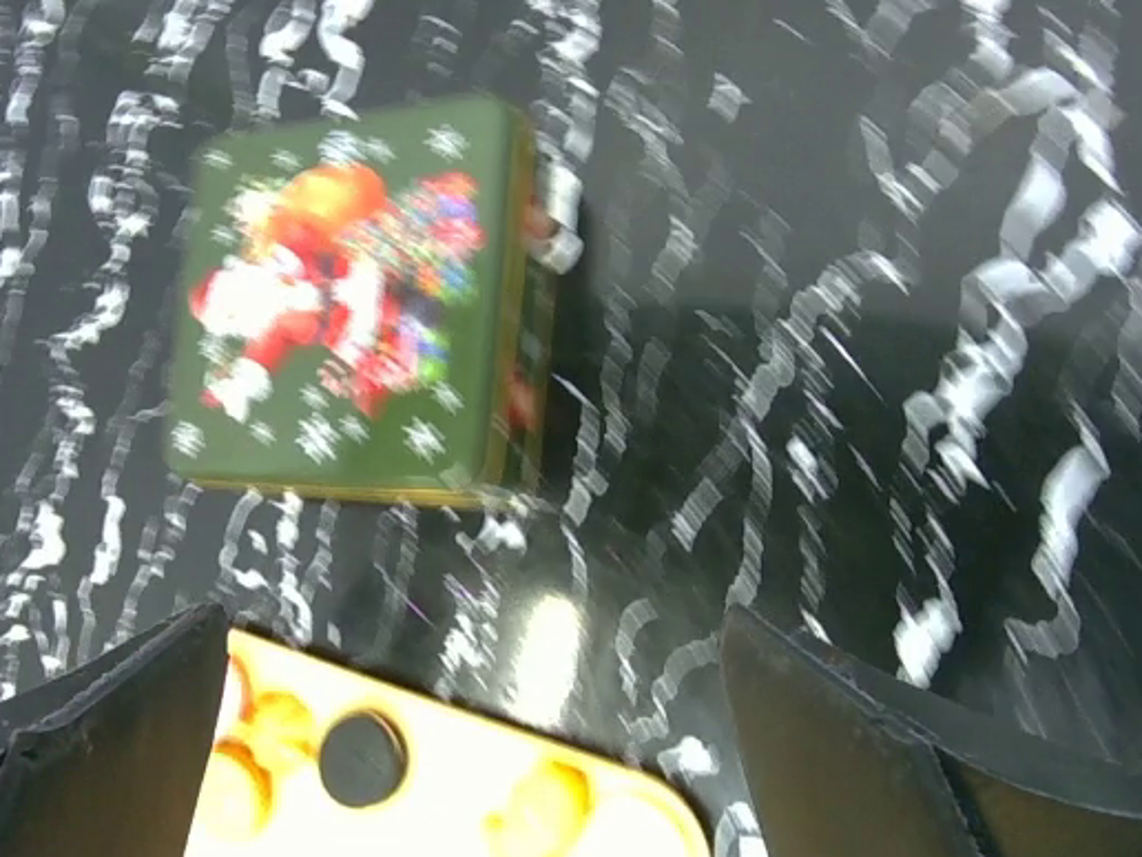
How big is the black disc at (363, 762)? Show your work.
True span ≈ 4.3 cm
Edges: (330, 729), (393, 792)
Apparent span = √((393 - 330)² + (792 - 729)²) = 89 px
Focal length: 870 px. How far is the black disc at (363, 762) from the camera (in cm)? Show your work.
Distance from the camera = focal length · true span / apparent span = 870 · 4.3 / 89 = 42.0 cm
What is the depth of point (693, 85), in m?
0.386
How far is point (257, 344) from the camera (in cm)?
39.5
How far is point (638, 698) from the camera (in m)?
0.372
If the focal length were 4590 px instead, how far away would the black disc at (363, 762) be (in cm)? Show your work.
Distance from the camera = focal length · true span / apparent span = 4590 · 4.3 / 89 = 221.8 cm
